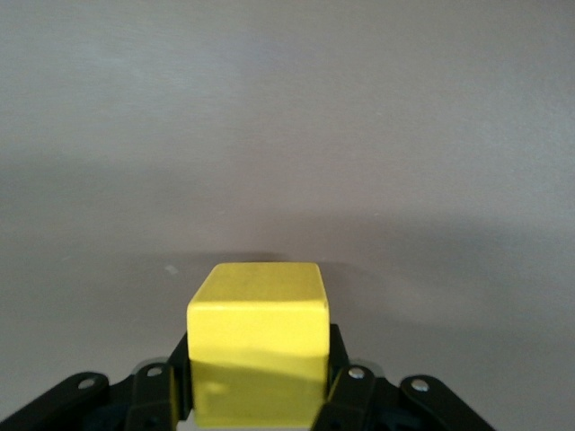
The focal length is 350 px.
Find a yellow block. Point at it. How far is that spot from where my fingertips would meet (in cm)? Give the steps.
Where the fingertips would meet: at (266, 343), depth ~ 16.4 cm
Yellow block: at (258, 316), depth ~ 12.2 cm
Forward = object depth - fingertip depth = 12.2 - 16.4 = -4.2 cm
Right of the fingertips ~ 0.0 cm
Down from the fingertips ~ -2.5 cm
Total distance = sqrt(forward**2 + right**2 + down**2) = sqrt((-4.2)**2 + 0.0**2 + (-2.5)**2) = 4.9 cm
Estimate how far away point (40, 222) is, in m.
0.195
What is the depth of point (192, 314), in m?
0.122
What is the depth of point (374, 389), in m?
0.108
